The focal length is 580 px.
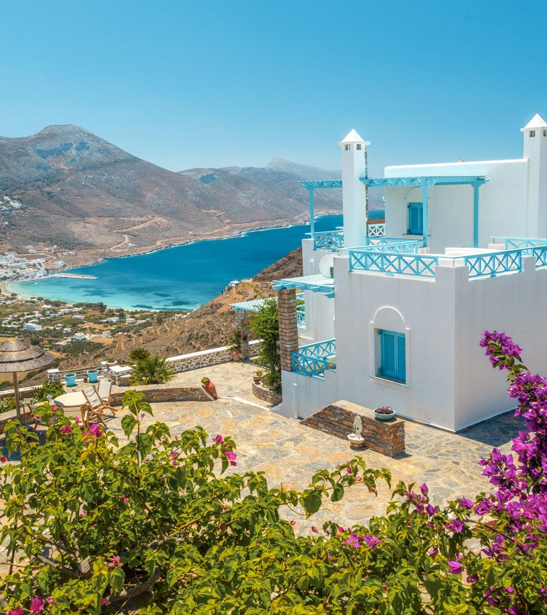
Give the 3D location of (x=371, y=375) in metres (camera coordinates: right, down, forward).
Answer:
(2.14, 1.49, 12.75)

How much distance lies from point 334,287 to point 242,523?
9.04m

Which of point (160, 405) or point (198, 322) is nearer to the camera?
point (160, 405)

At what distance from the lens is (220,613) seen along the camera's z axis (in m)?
3.53

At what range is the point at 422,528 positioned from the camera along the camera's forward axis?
4.21 m

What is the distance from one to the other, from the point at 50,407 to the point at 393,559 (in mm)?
3146

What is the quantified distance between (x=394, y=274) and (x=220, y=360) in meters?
9.01

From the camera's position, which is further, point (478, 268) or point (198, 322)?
point (198, 322)

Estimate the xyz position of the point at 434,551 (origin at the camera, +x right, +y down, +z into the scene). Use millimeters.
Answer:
(1125, 1707, 4074)

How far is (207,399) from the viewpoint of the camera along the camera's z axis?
13344 mm

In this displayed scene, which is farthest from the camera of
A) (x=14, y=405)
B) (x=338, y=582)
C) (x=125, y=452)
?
(x=14, y=405)

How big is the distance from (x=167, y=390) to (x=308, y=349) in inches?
153

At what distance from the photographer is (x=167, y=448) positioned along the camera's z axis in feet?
17.1

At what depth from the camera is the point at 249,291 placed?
56.0 m

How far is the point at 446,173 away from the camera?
1709 cm

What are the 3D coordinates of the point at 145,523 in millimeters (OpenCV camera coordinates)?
(-1128, 1907, 5141)

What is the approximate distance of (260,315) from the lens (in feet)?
55.0

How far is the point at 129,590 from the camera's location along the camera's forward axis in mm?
5137

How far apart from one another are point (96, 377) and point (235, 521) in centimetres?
1281

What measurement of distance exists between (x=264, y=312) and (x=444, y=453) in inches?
307

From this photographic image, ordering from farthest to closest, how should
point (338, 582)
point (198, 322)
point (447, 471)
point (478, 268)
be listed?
point (198, 322) → point (478, 268) → point (447, 471) → point (338, 582)

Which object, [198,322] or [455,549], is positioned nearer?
[455,549]

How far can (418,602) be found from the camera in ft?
11.8
